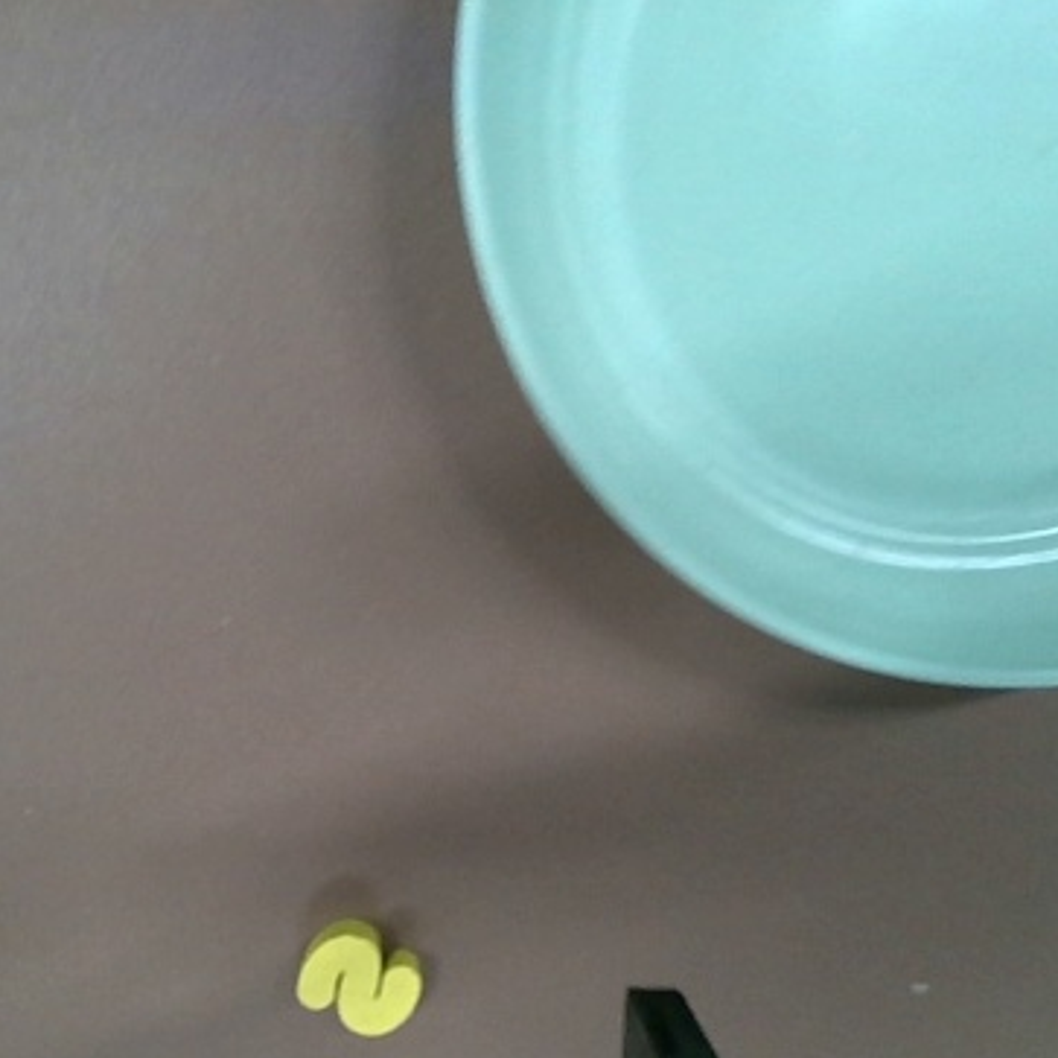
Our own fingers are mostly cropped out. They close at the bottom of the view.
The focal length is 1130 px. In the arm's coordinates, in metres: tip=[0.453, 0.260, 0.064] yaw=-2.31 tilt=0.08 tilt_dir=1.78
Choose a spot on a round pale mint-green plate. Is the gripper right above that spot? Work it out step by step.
Round pale mint-green plate: pixel (884, 220)
Going straight down, the gripper lands at: (339, 825)
Offset right in the picture ~ 0.101 m
Offset up in the picture ~ 0.119 m
Picture right, in the arm's axes = (cos(yaw), sin(yaw)) = (cos(-2.31), sin(-2.31)) = (-0.674, -0.739)
Picture up, in the arm's axes = (-sin(yaw), cos(yaw)) = (0.739, -0.674)
Move = offset right * picture right + offset up * picture up = 0.101 * (-0.674, -0.739) + 0.119 * (0.739, -0.674) = (0.020, -0.155) m
Target = tip + move = (0.453, 0.260) + (0.020, -0.155) = (0.473, 0.105) m
Distance to move = sqrt(0.020**2 + (-0.155)**2) = 0.156 m
Lined up (within 0.02 m)? 0.156 >= 0.02, so no
